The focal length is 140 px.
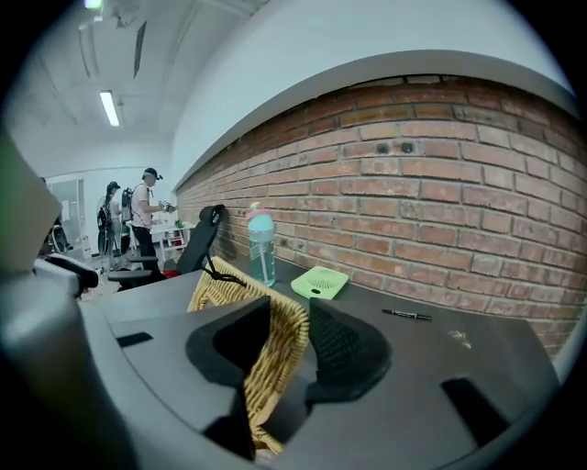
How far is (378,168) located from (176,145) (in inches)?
133.36

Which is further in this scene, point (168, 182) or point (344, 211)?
point (168, 182)

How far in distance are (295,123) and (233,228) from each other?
0.769 m

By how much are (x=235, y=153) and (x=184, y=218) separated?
2341 millimetres

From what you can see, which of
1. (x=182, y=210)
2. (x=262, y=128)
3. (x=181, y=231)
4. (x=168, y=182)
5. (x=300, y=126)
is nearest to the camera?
(x=300, y=126)

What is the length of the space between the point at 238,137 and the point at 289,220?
60.4 cm

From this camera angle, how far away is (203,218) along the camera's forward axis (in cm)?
96.8

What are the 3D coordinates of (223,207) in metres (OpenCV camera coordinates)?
(-0.493, -0.173, 0.921)

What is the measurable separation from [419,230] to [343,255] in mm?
251

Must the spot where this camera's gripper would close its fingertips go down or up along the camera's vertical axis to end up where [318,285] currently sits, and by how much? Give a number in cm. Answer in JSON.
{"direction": "down", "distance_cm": 11.1}

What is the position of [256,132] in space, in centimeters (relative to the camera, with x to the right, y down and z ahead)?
(-20.0, -55.0, 66.3)

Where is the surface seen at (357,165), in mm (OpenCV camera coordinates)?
(204, -206, 388)

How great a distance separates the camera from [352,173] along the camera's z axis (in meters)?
0.402

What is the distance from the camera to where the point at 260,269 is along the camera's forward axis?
1.432 feet

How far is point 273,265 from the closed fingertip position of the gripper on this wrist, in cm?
35.0

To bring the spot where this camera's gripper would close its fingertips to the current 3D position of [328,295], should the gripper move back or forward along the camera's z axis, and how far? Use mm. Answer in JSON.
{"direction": "forward", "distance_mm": 245}

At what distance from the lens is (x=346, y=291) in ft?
1.338

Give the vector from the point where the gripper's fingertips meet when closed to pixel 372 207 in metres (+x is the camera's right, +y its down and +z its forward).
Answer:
(0.250, -0.126, 0.273)

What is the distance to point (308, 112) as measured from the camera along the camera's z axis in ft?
1.487

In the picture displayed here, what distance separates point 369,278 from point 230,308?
0.462m

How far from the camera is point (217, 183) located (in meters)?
1.059

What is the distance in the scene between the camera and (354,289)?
413 mm

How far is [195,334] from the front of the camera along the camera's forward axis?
0.129 feet

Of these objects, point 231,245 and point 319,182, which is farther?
point 231,245

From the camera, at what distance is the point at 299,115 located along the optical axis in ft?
1.577

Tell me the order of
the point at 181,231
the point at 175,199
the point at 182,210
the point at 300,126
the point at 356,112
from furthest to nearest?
the point at 175,199 > the point at 182,210 > the point at 181,231 > the point at 300,126 > the point at 356,112

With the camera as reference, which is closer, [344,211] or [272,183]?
[344,211]
